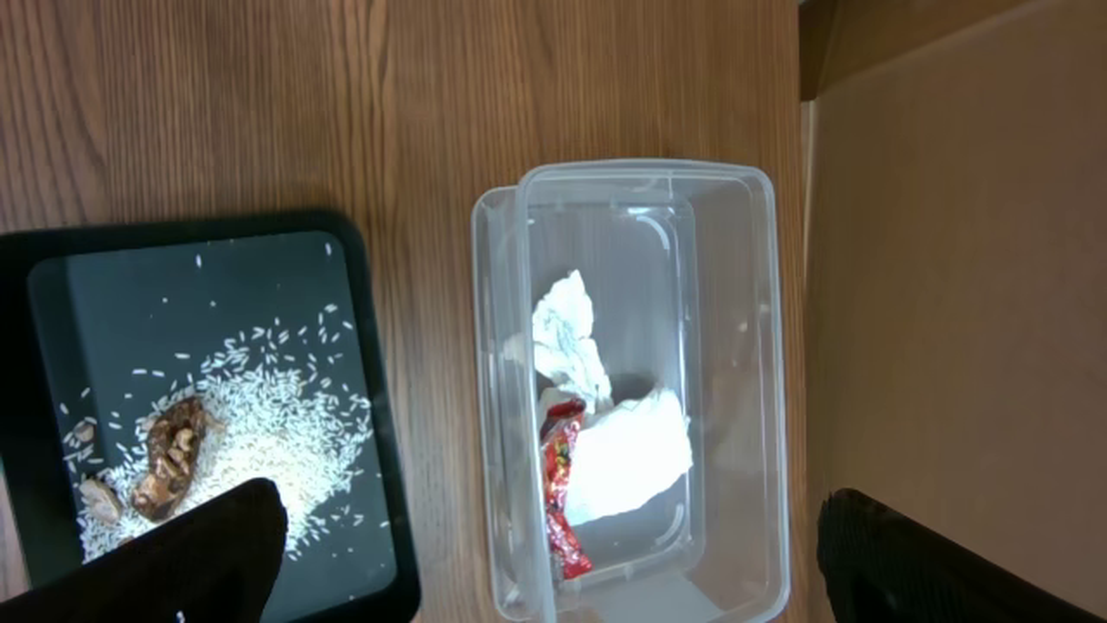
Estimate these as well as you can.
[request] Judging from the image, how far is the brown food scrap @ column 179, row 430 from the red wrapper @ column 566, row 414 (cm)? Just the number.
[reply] 23.1
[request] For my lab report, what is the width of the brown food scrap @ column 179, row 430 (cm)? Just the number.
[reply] 2.8
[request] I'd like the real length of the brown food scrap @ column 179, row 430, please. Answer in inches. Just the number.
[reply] 2.8
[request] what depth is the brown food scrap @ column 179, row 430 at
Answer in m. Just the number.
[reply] 0.319
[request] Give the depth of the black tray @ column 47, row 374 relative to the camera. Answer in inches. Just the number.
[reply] 12.1
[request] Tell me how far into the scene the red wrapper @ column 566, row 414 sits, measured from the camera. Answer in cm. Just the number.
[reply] 37.9
